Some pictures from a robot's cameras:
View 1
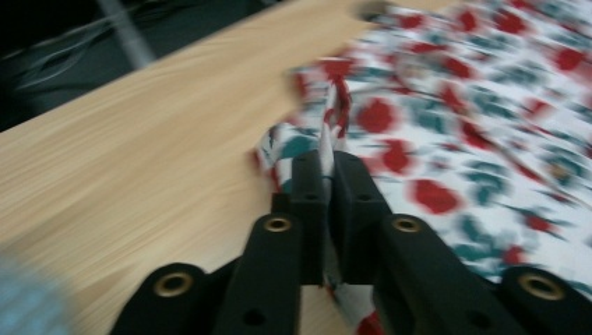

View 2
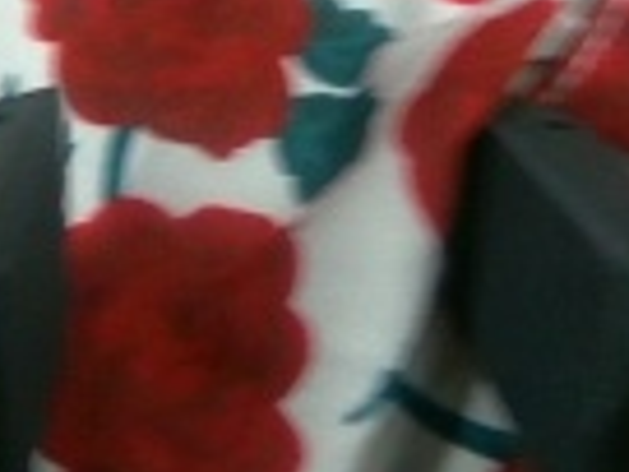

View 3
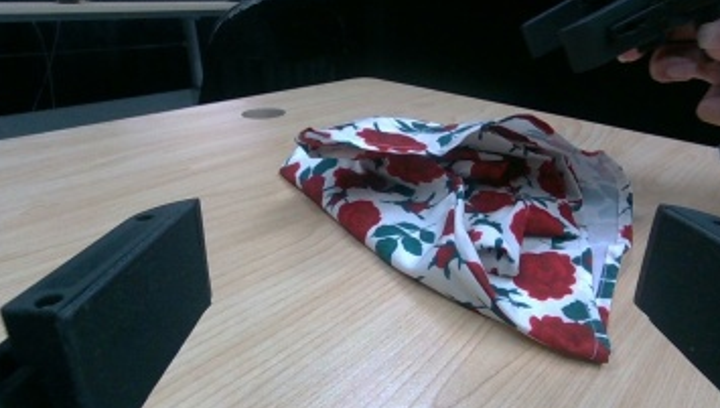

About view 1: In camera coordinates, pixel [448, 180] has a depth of 8.0 in.
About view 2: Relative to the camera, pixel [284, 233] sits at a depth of 3.7 in.
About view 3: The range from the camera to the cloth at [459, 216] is 8.3 in.
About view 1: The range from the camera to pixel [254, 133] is 9.6 in.
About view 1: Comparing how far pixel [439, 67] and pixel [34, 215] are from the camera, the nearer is pixel [34, 215].
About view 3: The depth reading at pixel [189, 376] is 6.7 in.
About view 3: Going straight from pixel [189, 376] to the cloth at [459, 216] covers 5.3 in.
